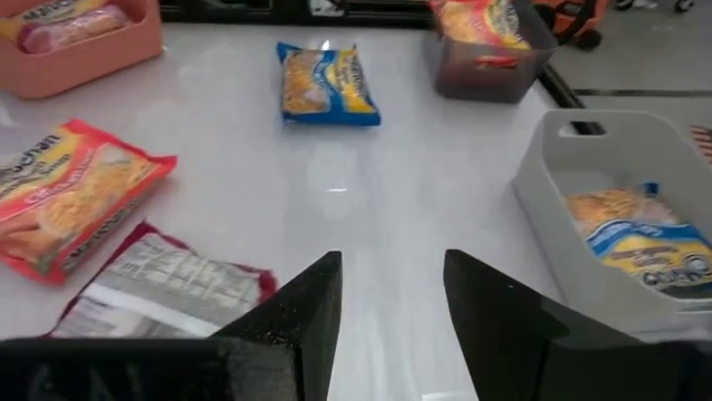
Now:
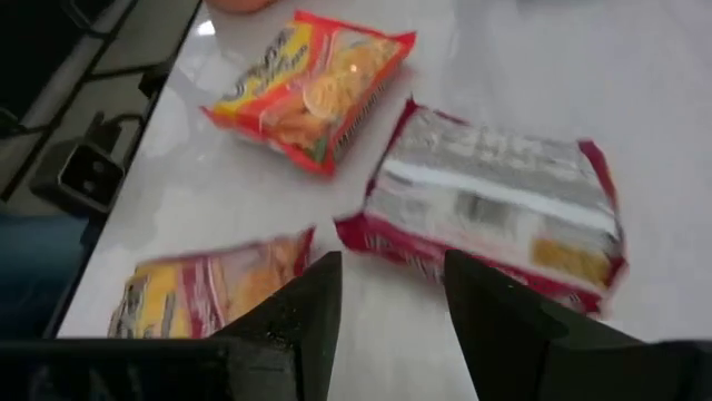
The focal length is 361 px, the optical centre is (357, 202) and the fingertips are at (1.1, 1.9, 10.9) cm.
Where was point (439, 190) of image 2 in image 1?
[127, 313]
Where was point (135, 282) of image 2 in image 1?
out of view
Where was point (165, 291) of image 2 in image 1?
out of view
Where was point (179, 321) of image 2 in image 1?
out of view
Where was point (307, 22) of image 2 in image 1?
[78, 132]
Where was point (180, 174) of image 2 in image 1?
out of view
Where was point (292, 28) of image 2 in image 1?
[60, 135]
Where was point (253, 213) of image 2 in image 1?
out of view
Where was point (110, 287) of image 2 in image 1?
out of view
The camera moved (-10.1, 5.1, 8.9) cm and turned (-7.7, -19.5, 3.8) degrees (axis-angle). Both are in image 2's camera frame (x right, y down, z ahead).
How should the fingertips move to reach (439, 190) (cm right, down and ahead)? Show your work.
Same point in image 1: (127, 313)
Lens distortion: small
With the camera's turn undone = (127, 313) rotated by (7.7, 19.5, -3.8) degrees = (283, 259)
Parallax in x = 283 − 439 = -156 px
Pixels from centre = 283 − 357 = -74 px
Depth = (focal length × move right − pixels from centre × move ahead) ÷ parallax = (361 × (-10.1) − (-74) × 8.9) ÷ (-156) = (-3646.1 − (-658.6)) ÷ (-156) = -2987.5 ÷ (-156) = 19.2 cm
Right of the camera = (x − centre x) × depth ÷ focal length = (439 − 357) × 19.2 ÷ 361 = 4.4 cm
Down from the camera = (y − centre y) × depth ÷ focal length = (190 − 202) × 19.2 ÷ 361 = -0.6 cm
From the fingertips = (right, down, depth) − fingertips = (4.4, -0.6, 19.2) − (1.1, 1.9, 10.9) = (3.3, -2.5, 8.3) cm
Would the fingertips close on that exact spot? no
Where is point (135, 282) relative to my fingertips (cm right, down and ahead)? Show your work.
Same point in image 1: out of view, so can't triangulate
Depth ≈ 20.0 cm
Right of the camera ≈ -12.5 cm
Down from the camera ≈ 4.5 cm
From the fingertips = (right, down, depth) − fingertips = (-12.5, 4.5, 20.0) − (1.1, 1.9, 10.9) = (-13.6, 2.6, 9.1) cm
Would the fingertips close on that exact spot? no
